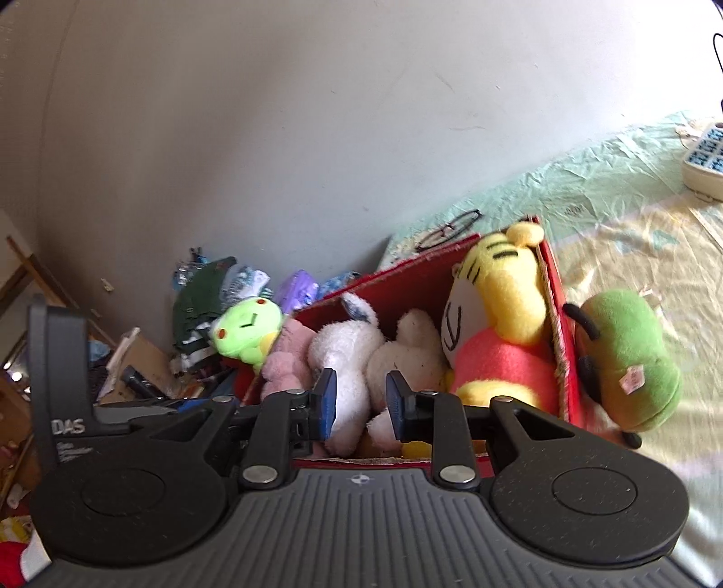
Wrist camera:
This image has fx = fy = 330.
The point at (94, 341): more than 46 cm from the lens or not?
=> Yes
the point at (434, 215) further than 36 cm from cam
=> Yes
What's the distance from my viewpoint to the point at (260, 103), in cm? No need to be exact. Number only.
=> 61
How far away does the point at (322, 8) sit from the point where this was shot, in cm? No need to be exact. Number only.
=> 44
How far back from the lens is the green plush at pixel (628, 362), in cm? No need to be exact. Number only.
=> 15
